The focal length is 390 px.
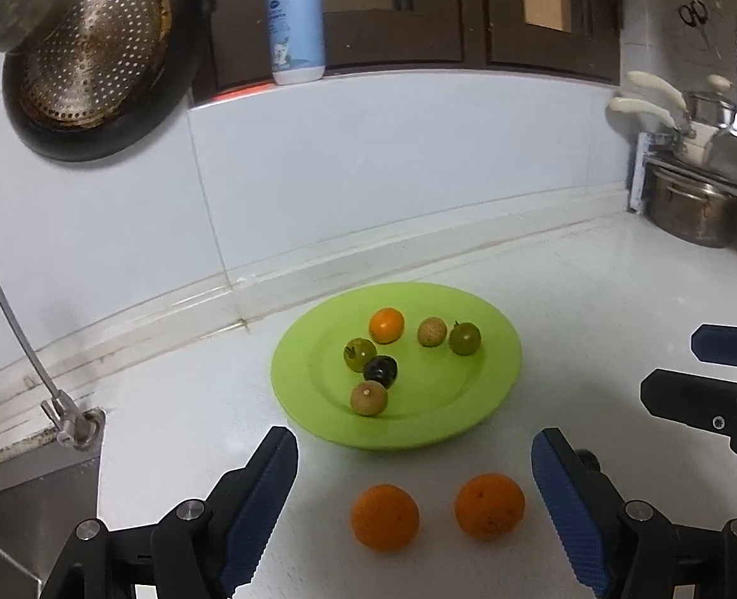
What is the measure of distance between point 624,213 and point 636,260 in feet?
0.723

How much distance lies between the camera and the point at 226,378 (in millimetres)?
351

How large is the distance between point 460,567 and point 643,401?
0.141m

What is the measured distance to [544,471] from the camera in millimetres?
91

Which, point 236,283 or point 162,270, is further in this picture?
point 236,283

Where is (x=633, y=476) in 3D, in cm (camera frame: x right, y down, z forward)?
(17.9, 11.9, 20.0)

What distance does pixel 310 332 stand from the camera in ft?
1.215

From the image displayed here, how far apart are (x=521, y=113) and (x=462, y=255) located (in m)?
0.221

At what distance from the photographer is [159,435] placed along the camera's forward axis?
294 millimetres

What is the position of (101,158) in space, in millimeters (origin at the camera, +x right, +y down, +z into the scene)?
(-264, -141, 296)

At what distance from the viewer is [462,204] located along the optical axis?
0.496 metres

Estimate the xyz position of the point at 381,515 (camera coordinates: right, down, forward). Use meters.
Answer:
(0.005, 0.114, 0.185)

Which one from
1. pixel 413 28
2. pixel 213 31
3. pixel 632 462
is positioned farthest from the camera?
pixel 413 28

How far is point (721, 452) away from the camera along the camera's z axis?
18.9 centimetres

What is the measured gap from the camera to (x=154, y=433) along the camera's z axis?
0.977 feet

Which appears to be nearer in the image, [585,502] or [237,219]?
[585,502]

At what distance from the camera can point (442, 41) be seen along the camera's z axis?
439 mm

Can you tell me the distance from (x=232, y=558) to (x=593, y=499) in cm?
7.9

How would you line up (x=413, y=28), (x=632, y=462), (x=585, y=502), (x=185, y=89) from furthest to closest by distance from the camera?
1. (x=413, y=28)
2. (x=185, y=89)
3. (x=632, y=462)
4. (x=585, y=502)

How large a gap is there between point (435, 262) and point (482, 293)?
3.73 inches

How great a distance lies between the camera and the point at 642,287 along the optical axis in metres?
0.398

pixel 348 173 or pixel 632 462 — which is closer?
pixel 632 462

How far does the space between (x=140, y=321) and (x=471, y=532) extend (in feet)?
1.272
